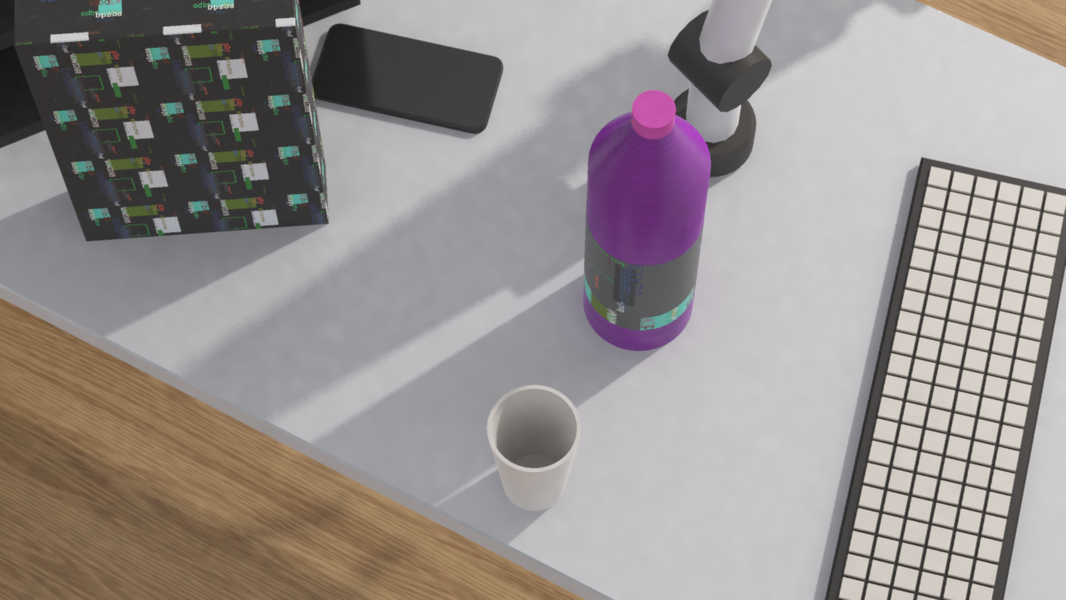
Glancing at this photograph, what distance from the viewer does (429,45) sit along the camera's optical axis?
2.097m

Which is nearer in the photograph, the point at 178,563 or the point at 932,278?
the point at 932,278

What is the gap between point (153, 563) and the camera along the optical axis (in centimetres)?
257.6

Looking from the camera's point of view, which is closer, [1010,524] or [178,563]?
[1010,524]

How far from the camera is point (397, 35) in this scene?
2102 millimetres

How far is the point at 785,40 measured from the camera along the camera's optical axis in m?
2.107

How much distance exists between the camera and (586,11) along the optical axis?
212.0 centimetres

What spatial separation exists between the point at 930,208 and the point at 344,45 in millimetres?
503

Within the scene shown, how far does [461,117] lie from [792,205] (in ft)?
0.920

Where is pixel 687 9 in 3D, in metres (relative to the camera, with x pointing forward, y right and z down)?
(2.120, 0.131, -0.245)

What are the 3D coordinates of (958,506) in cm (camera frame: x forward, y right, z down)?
(191.6, 32.5, 15.8)

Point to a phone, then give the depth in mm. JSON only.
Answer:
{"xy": [407, 78], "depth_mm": 2083}

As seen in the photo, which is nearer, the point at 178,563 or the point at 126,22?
the point at 126,22

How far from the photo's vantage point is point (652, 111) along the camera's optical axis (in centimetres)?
172.3

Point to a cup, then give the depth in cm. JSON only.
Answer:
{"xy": [534, 442], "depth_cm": 192.9}

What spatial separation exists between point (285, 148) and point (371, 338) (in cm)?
17.6

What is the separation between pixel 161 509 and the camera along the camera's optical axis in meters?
2.601

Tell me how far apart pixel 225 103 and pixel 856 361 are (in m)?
0.536

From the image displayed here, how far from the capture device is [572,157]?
2061mm
